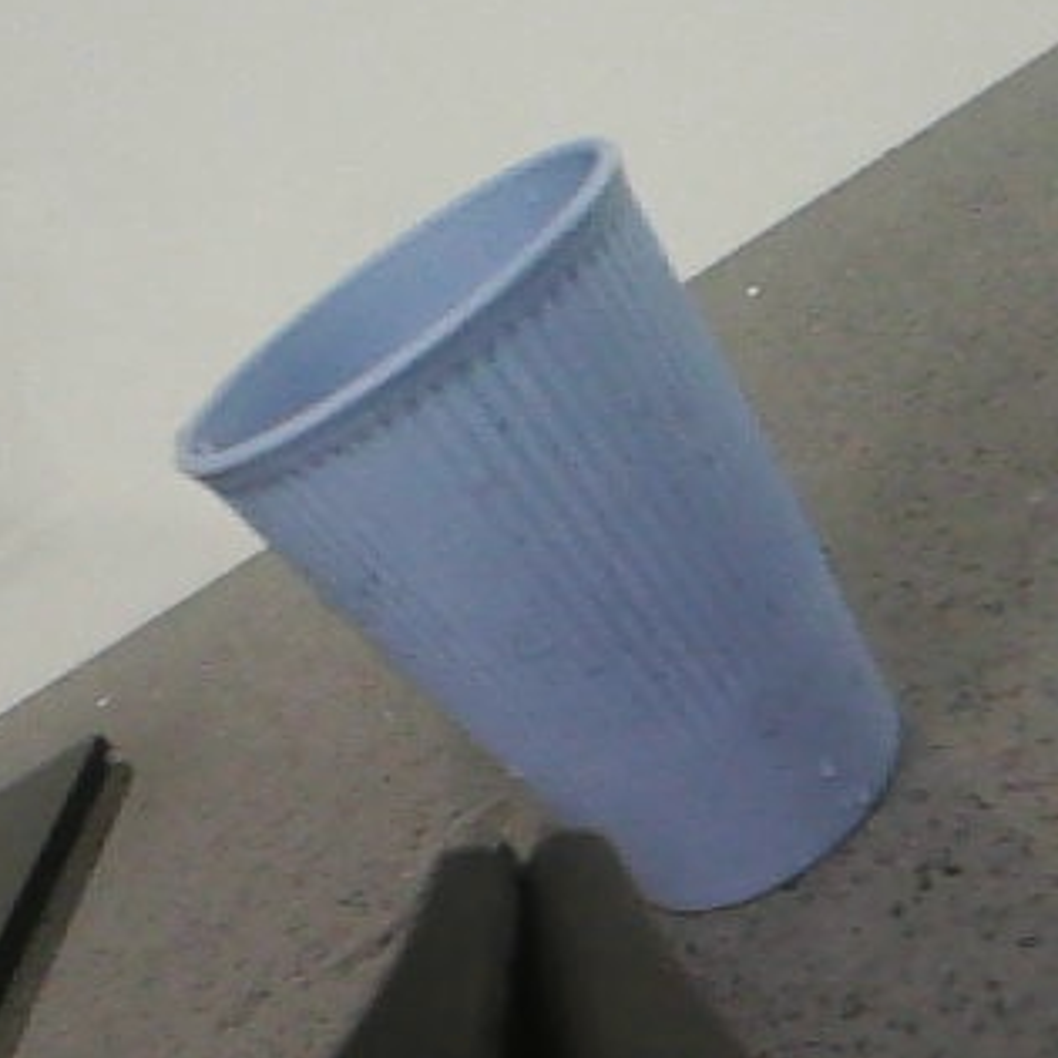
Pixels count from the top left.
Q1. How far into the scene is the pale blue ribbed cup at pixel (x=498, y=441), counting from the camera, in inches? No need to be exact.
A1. 8 inches

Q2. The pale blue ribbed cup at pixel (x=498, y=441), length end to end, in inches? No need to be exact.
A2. 5 inches

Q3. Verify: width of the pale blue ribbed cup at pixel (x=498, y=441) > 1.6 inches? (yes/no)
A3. yes

